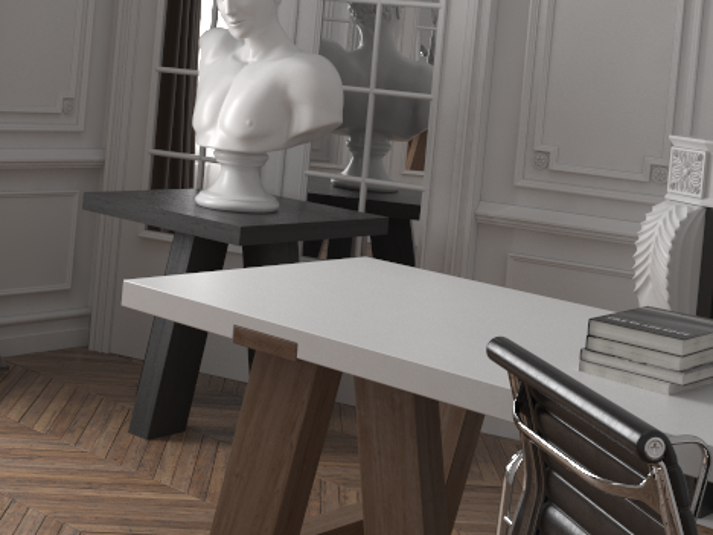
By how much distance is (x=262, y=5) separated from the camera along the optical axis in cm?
440

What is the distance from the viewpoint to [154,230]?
5.41m

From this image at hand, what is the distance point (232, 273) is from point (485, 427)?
1897 mm

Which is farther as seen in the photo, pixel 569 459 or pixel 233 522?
pixel 233 522

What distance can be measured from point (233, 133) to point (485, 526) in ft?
4.74

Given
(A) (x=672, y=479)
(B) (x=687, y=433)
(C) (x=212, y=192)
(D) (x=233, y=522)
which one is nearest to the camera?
(A) (x=672, y=479)

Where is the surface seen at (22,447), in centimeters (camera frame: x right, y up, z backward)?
(-104, -55, -425)

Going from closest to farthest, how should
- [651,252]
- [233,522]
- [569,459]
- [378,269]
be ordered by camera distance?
[569,459], [233,522], [378,269], [651,252]

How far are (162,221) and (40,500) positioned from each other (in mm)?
988

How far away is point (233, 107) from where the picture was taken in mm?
4412

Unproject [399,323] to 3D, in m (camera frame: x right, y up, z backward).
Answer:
(0.09, -0.12, -2.93)

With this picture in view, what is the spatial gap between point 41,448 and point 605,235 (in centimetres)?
200

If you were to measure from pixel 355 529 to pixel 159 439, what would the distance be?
1.34 meters

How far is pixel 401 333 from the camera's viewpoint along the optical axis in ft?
9.32

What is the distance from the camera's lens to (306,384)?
2875 mm

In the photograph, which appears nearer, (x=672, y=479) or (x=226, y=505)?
(x=672, y=479)

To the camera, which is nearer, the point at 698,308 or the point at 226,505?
the point at 226,505

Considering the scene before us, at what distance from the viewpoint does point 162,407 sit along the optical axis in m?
4.49

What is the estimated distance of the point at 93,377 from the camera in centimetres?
515

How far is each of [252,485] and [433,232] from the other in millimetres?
2097

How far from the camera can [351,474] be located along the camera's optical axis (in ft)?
14.3

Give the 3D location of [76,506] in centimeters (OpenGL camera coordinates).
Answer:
(-77, -65, -381)

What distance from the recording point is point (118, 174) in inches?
214
